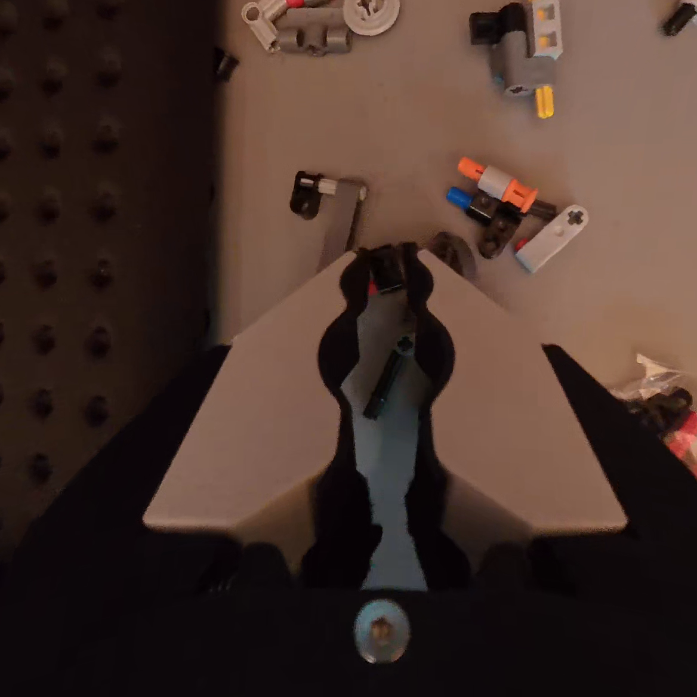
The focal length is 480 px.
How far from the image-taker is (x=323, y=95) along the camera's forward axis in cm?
16.0

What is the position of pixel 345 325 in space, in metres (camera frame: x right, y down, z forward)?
(0.000, -0.006, 0.103)

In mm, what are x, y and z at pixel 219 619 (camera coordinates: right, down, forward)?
(-13, 28, 55)

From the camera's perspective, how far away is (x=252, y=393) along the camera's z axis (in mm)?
86

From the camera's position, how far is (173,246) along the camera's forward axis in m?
0.160

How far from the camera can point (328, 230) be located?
163 mm

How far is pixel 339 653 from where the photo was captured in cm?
5.2

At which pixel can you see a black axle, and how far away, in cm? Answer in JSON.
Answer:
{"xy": [388, 379], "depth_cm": 15.7}

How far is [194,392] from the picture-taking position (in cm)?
8.7

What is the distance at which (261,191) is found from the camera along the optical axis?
0.169 metres

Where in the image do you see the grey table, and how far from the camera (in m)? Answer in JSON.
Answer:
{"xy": [683, 221], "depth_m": 0.131}

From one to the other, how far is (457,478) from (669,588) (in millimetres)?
28

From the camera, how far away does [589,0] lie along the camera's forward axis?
133mm
